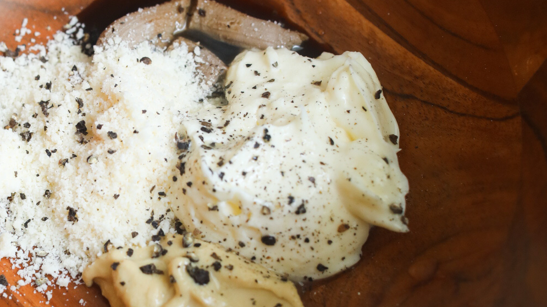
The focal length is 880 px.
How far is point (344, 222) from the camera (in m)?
0.23
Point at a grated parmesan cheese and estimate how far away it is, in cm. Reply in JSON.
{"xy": [63, 150], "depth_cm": 25.0}
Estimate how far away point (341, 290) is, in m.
0.24
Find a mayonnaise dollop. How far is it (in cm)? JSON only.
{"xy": [294, 163], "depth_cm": 23.4}
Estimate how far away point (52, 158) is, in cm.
25.0
